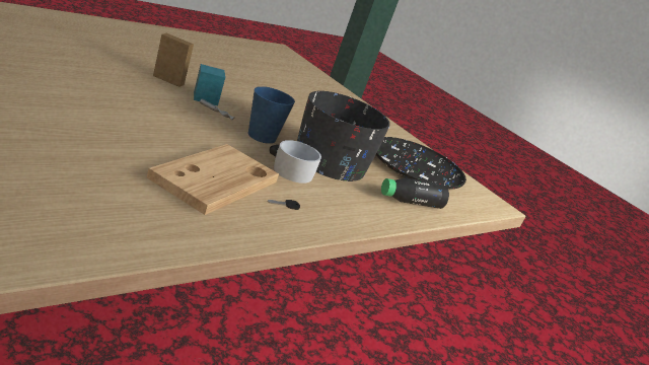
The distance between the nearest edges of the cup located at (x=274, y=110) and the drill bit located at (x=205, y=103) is 41 mm.
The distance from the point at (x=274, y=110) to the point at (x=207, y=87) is 181 mm.
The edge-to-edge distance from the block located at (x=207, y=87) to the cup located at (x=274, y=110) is 94 mm.
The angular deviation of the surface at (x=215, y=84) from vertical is 0 deg.
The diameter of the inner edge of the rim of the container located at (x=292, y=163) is 68 mm.
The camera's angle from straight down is 65 deg.
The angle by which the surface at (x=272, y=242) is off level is 0 deg.
